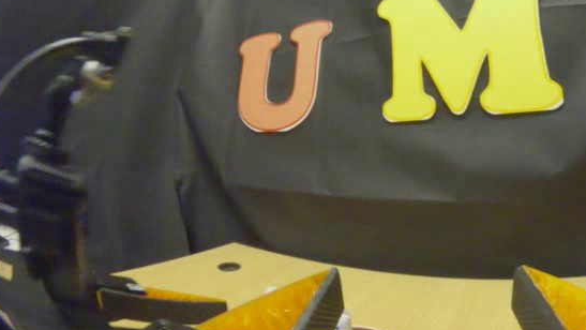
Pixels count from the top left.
Compared with the spot at (572, 60), is the spot at (176, 11) closer to the camera?
No
Depth to the spot at (505, 225), please. Use m.
About 0.503m
What depth does the camera see the spot at (228, 12) at? Use m.
About 1.089m
